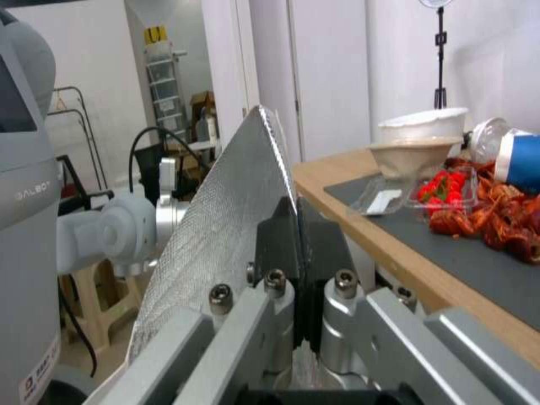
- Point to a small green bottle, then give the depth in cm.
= Not in this picture.
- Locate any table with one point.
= 360,225
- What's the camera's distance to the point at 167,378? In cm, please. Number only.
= 6.4
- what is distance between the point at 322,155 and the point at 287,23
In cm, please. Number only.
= 49.3
